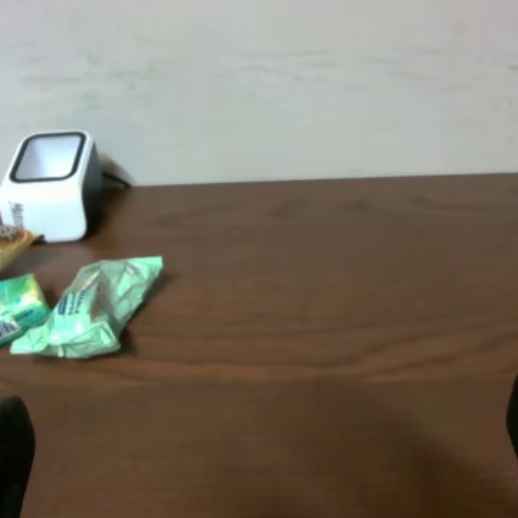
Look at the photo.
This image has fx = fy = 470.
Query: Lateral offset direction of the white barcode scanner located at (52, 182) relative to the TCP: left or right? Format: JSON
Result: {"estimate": "left"}
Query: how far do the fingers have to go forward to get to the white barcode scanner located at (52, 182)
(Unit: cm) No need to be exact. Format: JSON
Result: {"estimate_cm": 39}
